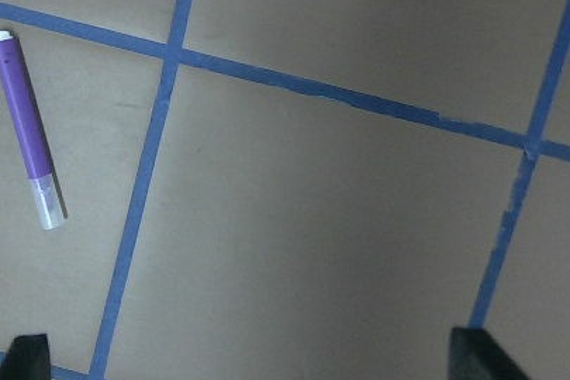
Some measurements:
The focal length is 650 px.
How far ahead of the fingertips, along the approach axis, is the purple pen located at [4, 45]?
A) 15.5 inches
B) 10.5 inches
B
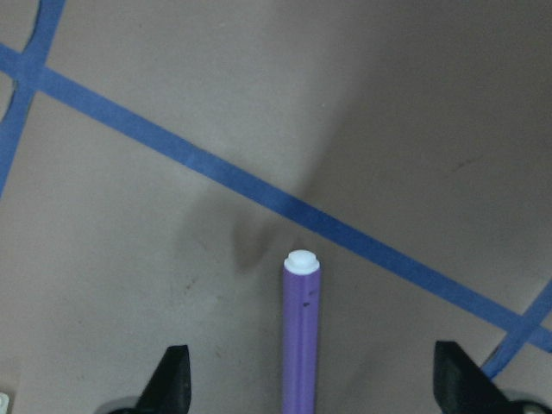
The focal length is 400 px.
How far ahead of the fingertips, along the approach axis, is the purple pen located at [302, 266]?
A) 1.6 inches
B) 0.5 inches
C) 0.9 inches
B
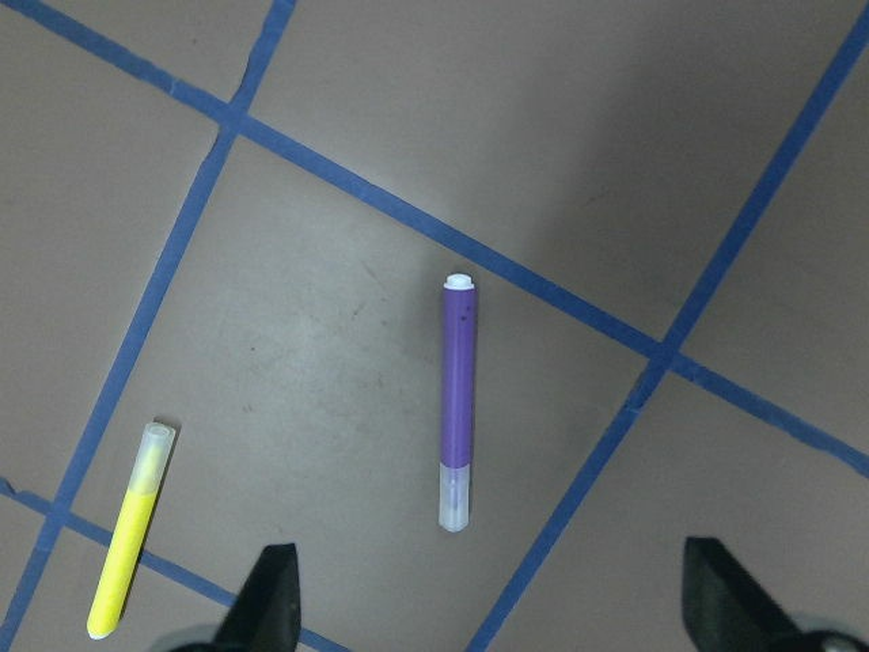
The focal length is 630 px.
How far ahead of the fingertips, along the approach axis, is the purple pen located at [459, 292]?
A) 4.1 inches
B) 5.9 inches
B
